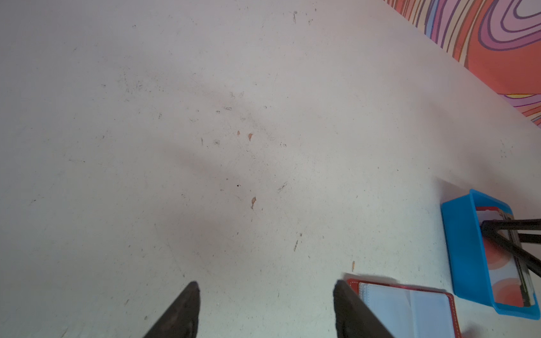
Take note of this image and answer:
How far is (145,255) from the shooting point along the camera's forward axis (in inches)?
6.10

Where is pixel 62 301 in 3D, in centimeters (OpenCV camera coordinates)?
(-13.0, 7.8, 13.1)

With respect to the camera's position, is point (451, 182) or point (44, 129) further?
point (451, 182)

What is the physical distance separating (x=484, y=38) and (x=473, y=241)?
47.8cm

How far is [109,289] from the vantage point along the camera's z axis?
0.141m

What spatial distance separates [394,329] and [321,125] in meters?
0.210

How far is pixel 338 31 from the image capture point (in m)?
0.342

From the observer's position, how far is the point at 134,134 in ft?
0.582

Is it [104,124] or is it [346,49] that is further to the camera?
[346,49]

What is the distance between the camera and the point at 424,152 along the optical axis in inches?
13.08

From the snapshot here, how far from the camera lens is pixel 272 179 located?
215 mm

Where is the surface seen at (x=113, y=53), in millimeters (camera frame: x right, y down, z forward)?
(-141, -97, 192)

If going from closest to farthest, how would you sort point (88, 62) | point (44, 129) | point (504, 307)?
point (44, 129) < point (88, 62) < point (504, 307)

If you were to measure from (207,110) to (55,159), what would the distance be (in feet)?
0.393

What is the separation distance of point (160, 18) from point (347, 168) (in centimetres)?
25.4

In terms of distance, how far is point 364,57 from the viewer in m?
0.348

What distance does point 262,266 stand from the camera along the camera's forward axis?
185 millimetres

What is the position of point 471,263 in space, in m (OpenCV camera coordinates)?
(0.234, 0.103, 0.250)

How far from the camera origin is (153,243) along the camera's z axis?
6.27 inches

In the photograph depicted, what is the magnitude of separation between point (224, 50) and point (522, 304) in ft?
1.393

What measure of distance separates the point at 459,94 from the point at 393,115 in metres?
0.239

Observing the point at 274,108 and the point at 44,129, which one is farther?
the point at 274,108

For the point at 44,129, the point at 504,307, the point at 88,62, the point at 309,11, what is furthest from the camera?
the point at 309,11
